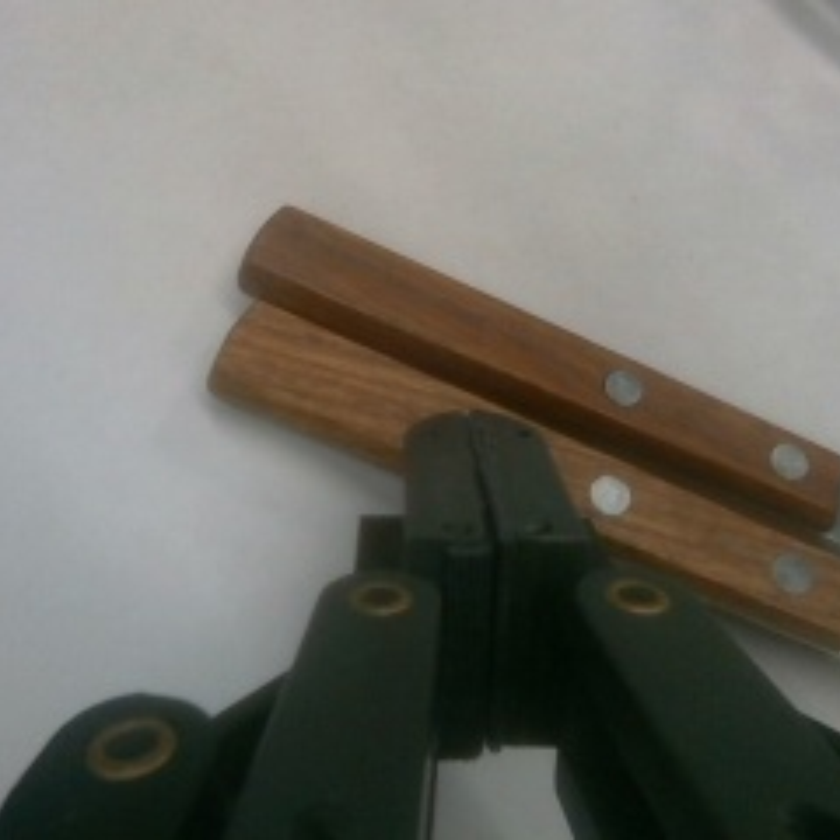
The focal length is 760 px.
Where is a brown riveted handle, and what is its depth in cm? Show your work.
Position in the image: (334, 278)
Edge pixels: (255, 243), (837, 502)
Size in pixels = √((837 − 255)² + (502 − 243)²) = 637 px
Real size ≈ 8.4 cm
Distance = focal length × real size ÷ size in pixels = 760 × 8.4 ÷ 637 = 10.0 cm
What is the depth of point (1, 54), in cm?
14.3
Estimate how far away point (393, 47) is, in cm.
15.1
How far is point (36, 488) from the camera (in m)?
0.114
